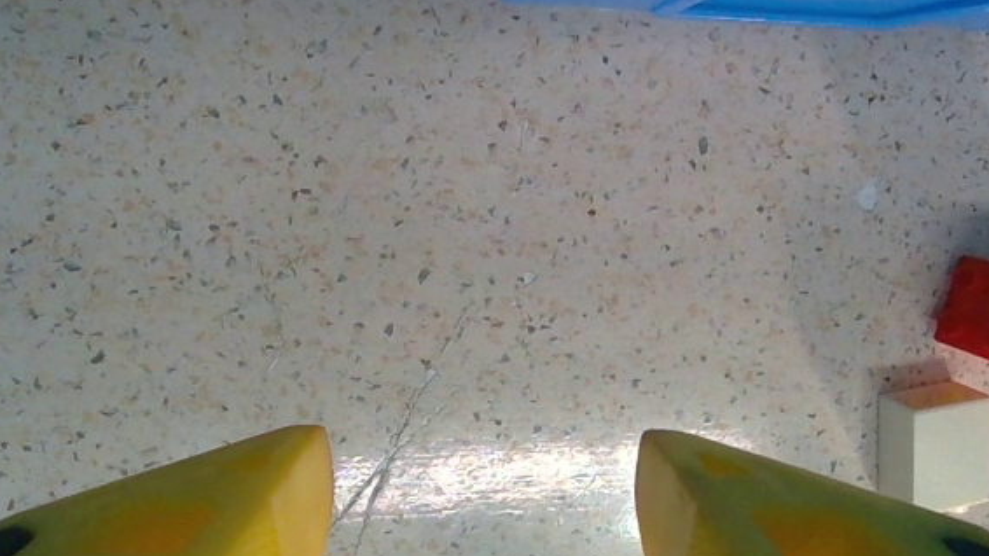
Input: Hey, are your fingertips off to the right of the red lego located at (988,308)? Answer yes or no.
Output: No
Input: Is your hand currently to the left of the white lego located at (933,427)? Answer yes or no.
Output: Yes
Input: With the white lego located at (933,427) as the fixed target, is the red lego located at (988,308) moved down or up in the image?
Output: down
